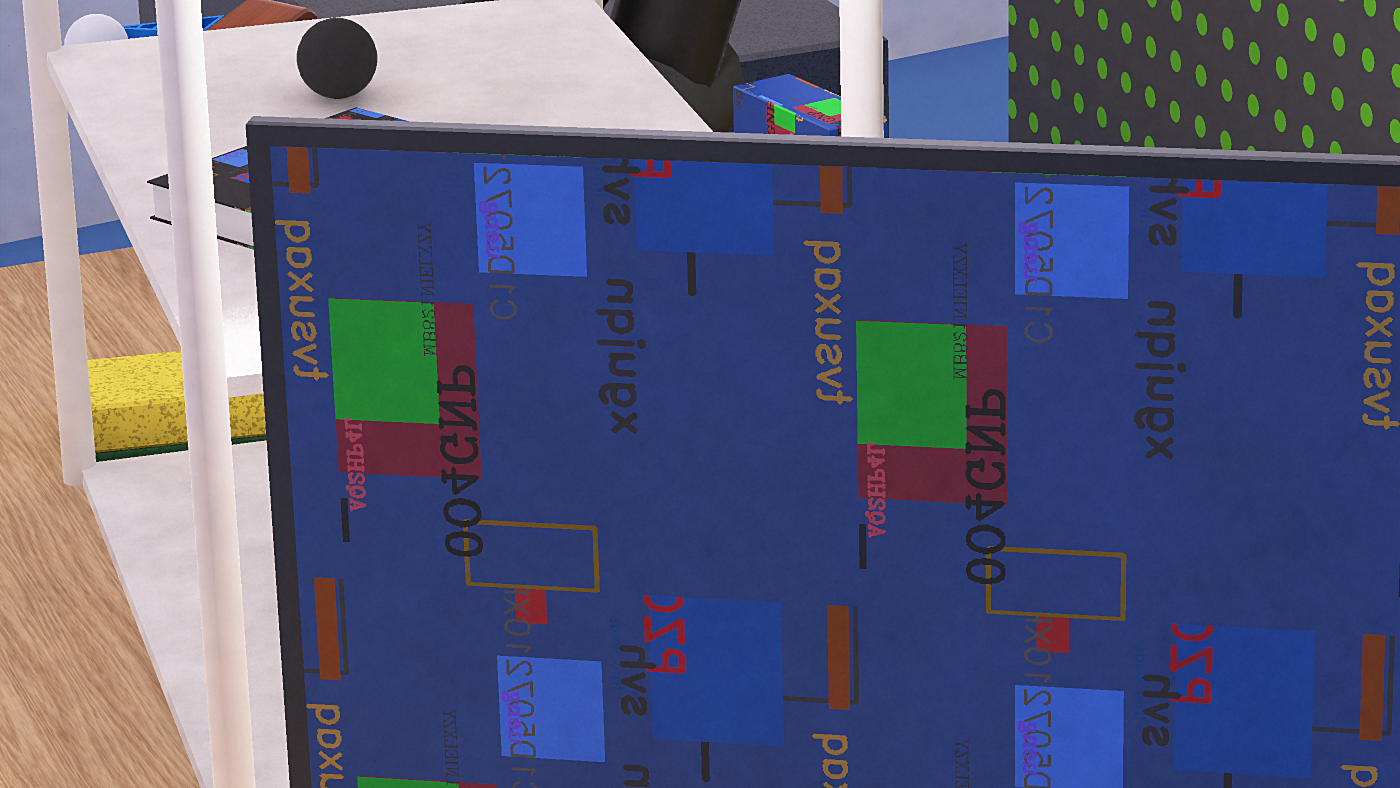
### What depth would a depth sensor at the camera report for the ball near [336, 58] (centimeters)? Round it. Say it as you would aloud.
two hundred seventeen centimetres

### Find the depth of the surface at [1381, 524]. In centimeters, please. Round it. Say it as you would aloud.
one hundred sixty-one centimetres

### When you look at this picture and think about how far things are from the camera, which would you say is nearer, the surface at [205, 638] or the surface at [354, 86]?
the surface at [205, 638]

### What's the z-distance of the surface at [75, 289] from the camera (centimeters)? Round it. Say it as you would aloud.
two hundred thirty-three centimetres

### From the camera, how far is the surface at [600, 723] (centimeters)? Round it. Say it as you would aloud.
one hundred seventy centimetres

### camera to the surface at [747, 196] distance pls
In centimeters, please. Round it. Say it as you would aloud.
one hundred sixty-one centimetres

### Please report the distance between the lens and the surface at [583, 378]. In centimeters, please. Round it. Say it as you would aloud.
one hundred sixty-five centimetres

